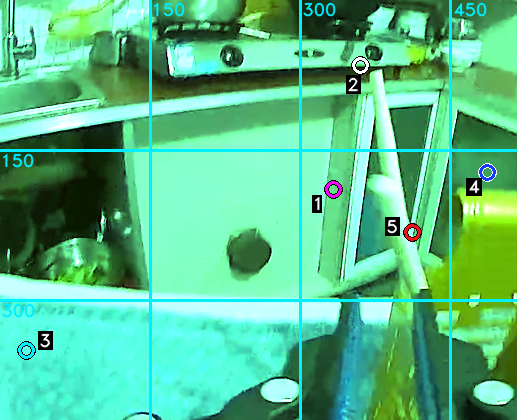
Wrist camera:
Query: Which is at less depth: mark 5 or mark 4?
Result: mark 4
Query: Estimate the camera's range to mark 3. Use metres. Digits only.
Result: 0.3
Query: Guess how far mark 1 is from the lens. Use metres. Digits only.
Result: 1.3
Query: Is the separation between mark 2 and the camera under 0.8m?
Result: Nope.
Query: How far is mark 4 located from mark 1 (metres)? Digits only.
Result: 0.4
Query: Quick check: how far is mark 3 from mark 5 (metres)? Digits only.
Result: 1.3
